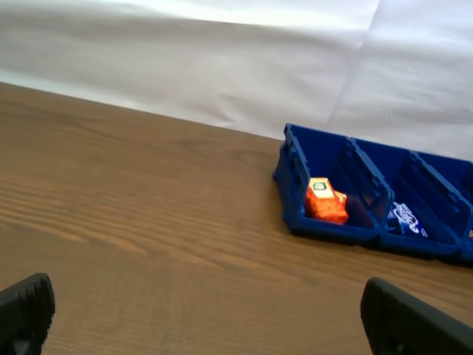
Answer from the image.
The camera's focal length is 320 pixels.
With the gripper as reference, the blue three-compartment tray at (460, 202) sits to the right.
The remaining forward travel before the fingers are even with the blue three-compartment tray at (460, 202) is 26.7 cm.
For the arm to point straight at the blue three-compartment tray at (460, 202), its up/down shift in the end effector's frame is 11.7 cm down.
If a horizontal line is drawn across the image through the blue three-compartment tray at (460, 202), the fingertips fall below it.
